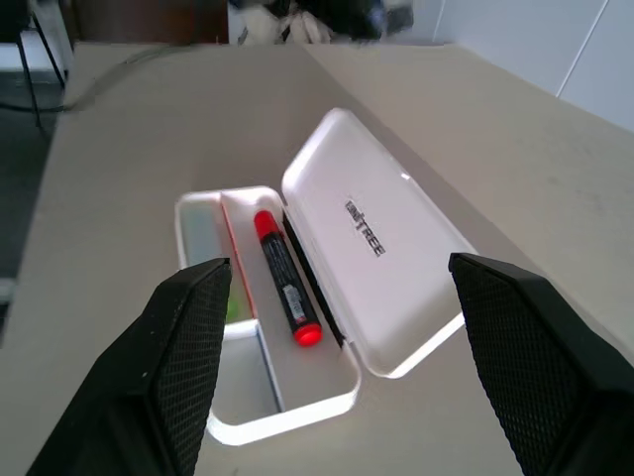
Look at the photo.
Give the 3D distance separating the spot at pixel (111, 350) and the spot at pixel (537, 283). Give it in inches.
Close to 3 in.
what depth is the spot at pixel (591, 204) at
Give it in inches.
It's 17 in away.
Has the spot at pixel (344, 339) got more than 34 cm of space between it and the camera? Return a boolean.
False
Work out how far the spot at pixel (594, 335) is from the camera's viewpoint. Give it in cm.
That's 6 cm.
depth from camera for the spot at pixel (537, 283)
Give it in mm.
It's 75 mm away.
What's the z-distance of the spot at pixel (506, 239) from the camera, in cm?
Close to 38 cm.
